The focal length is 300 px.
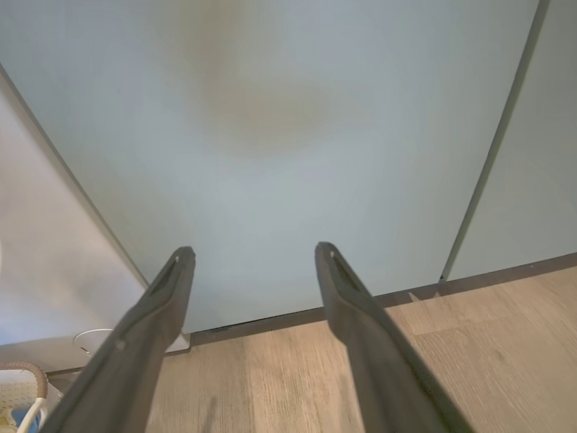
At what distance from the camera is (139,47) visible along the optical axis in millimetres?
190

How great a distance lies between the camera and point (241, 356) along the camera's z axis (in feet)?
1.65

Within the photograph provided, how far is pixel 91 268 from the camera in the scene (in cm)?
31.8

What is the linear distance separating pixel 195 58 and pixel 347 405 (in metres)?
0.49

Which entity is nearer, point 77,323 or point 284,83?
point 284,83

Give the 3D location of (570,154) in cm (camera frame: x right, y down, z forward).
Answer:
(31.5, -7.0, 34.5)

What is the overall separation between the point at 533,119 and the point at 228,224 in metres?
0.32

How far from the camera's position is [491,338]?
50.2 centimetres

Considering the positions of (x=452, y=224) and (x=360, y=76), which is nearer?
(x=360, y=76)

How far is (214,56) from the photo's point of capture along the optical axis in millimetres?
206

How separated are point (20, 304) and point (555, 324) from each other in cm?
80.8

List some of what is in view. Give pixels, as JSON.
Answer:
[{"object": "dark strip", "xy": [534, 266]}]

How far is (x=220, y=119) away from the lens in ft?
0.78

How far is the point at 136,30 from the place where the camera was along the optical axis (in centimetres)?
18.3

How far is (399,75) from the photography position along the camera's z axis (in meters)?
0.25

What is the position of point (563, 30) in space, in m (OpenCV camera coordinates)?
(0.226, -0.153, 0.247)

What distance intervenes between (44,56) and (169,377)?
0.50 m

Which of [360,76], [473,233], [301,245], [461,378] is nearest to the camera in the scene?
[360,76]
